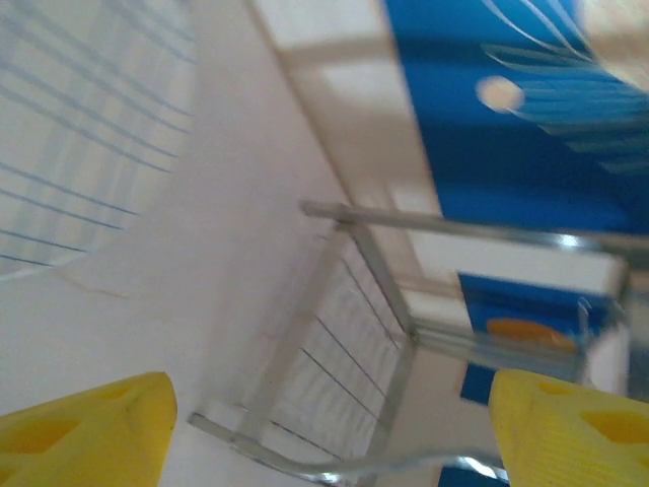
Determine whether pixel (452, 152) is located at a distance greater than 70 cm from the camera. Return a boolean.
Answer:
False
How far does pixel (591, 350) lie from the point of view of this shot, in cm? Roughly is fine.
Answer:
~32 cm.
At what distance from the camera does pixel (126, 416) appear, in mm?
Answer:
~74 mm.
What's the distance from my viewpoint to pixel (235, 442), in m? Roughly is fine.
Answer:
~0.35 m.
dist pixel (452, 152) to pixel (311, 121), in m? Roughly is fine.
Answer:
~0.17 m.
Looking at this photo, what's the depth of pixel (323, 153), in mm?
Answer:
~517 mm.
